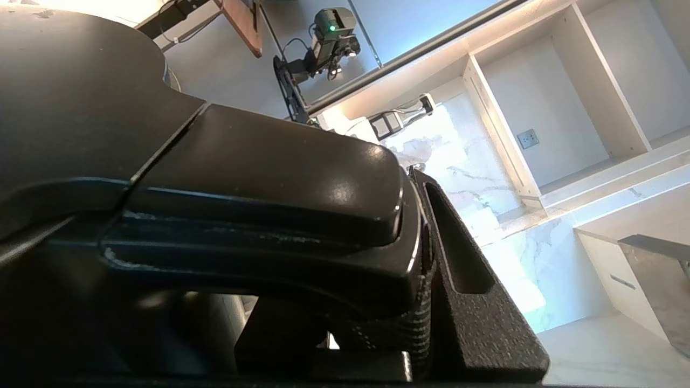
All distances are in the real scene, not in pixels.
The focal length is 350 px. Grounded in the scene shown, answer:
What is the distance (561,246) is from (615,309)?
0.255m

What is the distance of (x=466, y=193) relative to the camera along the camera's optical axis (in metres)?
1.728

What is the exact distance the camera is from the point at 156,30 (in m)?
1.254

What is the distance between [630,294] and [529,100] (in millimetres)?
997

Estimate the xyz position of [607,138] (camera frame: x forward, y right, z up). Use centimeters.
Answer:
(157.8, 118.4, 26.1)

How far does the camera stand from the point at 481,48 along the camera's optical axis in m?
1.499

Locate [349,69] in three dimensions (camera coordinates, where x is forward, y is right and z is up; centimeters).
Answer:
(138.0, 0.3, 49.9)

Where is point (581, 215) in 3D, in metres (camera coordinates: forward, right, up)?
(1.276, 0.862, -0.076)

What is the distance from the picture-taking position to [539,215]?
55.85 inches

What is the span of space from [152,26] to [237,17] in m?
0.390

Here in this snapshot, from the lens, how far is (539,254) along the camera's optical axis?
4.203 ft

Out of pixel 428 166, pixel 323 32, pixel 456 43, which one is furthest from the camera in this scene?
pixel 428 166

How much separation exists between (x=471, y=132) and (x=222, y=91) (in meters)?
1.173

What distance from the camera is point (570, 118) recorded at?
1.658m

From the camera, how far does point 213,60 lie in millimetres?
1461

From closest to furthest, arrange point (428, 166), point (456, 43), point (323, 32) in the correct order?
point (323, 32) < point (456, 43) < point (428, 166)

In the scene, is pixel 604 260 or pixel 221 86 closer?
pixel 604 260

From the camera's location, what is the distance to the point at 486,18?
4.227 feet

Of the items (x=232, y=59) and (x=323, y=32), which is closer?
(x=323, y=32)

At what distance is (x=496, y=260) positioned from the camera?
1.292 meters

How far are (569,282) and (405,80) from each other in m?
1.007

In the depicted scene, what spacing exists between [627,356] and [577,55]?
1.242 m

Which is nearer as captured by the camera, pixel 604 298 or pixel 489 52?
pixel 604 298
